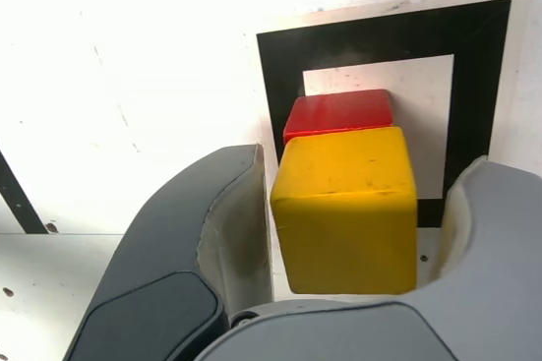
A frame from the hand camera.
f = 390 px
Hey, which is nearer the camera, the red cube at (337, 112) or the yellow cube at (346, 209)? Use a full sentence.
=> Of the red cube at (337, 112) and the yellow cube at (346, 209), nearest the camera position is the yellow cube.
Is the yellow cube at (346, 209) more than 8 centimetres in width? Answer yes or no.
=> no
